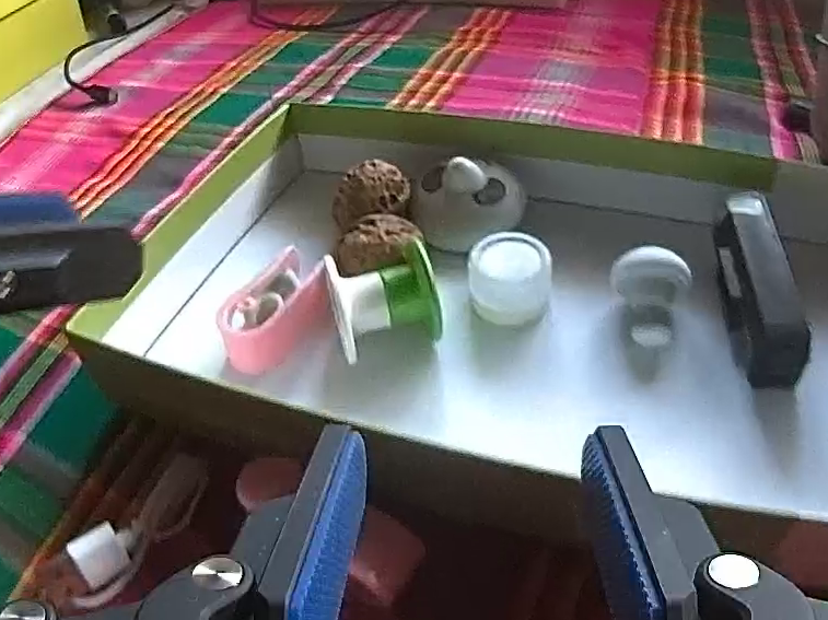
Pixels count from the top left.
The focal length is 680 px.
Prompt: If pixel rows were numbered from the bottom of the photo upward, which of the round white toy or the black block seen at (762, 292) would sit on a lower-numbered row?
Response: The black block.

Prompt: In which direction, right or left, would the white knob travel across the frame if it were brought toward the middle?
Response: Left.

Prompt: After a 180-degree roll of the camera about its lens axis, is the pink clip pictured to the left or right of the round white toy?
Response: Right.

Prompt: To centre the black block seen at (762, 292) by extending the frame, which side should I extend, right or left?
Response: Right.

